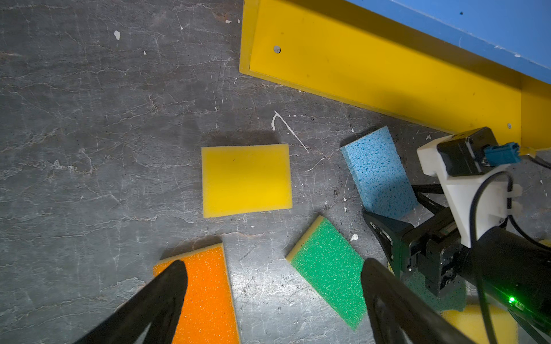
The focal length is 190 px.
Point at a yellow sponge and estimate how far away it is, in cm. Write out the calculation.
Pixel: (246, 180)
Opposite edges: (202, 182), (290, 177)
Span in pixels = sqrt((290 - 202)^2 + (182 - 177)^2) = 88 px
True span ≈ 9.7 cm
Distance from the camera = focal length * true span / span in pixels = 190 * 9.7 / 88 = 20.9 cm
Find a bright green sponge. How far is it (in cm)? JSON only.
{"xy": [328, 268], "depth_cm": 23.5}
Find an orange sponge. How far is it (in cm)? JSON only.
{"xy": [206, 295], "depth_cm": 20.4}
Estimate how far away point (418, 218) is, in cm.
29.5
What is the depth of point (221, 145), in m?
0.240
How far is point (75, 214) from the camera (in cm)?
20.1
